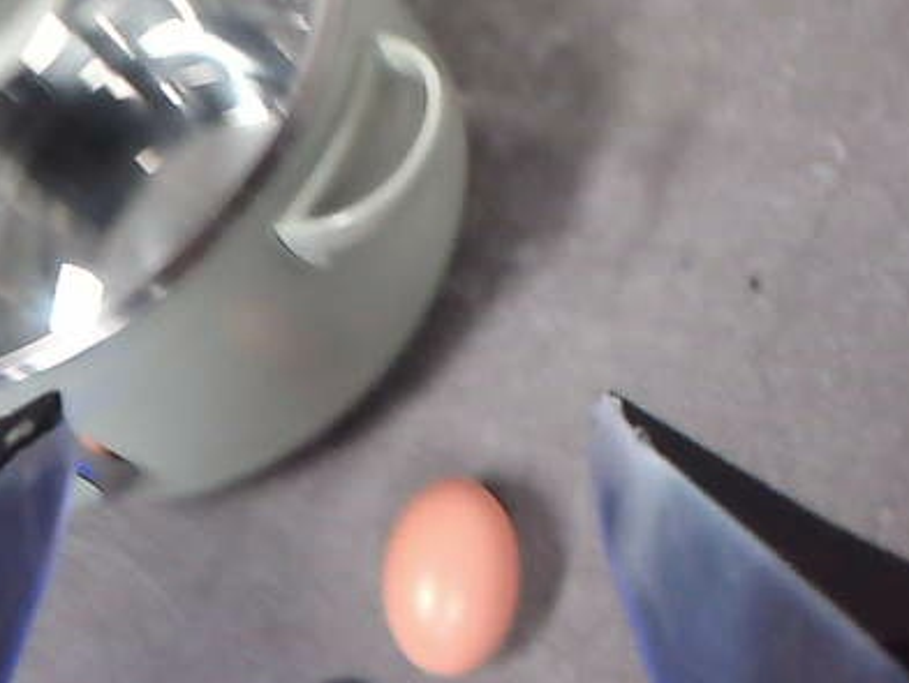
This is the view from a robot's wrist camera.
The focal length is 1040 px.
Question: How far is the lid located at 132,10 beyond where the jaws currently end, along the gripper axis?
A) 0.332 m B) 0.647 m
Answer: A

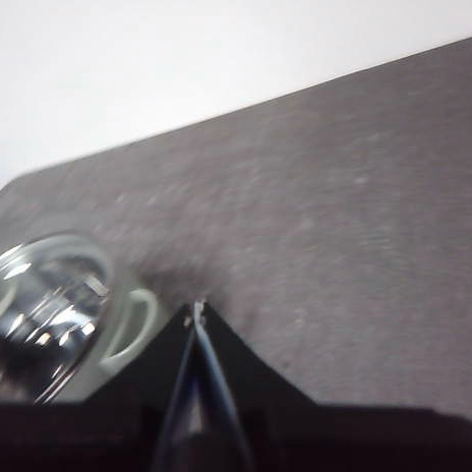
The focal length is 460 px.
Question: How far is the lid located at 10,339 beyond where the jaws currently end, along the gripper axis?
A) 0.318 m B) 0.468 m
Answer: A

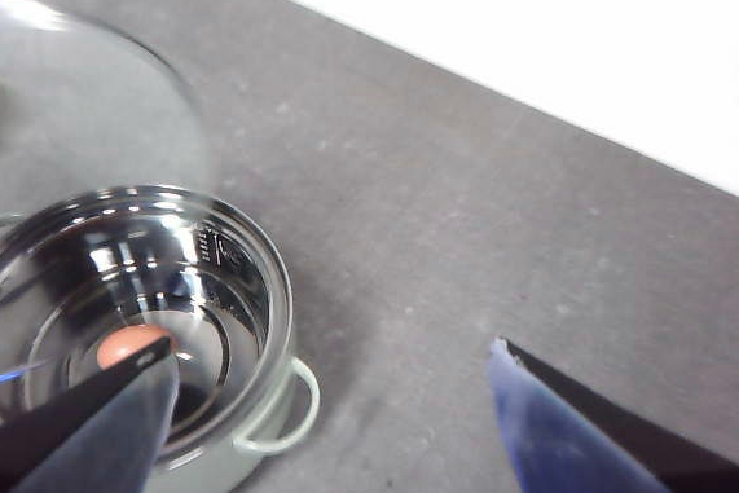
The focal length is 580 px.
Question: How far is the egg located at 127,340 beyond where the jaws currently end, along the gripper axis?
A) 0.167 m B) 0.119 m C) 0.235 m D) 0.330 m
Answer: D

